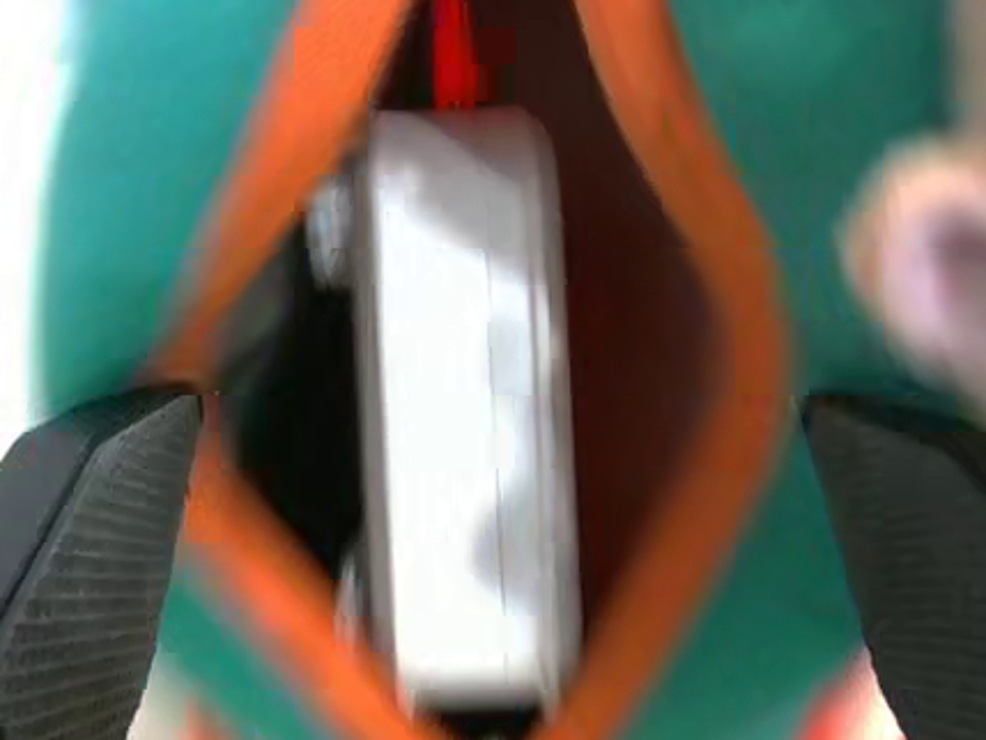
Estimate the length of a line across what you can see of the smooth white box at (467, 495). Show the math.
True size ≈ 7.4 cm
Edges: (452, 115), (477, 710)
Apparent size = sqrt((477 - 452)^2 + (710 - 115)^2) = 596 px
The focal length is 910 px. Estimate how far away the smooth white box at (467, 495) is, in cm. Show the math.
Depth = focal length * true size / apparent size = 910 * 7.4 / 596 = 11.3 cm
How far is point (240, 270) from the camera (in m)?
0.10
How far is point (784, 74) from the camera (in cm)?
8.8
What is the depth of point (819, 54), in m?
0.09
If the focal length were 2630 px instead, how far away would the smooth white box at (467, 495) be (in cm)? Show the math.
Depth = focal length * true size / apparent size = 2630 * 7.4 / 596 = 32.7 cm
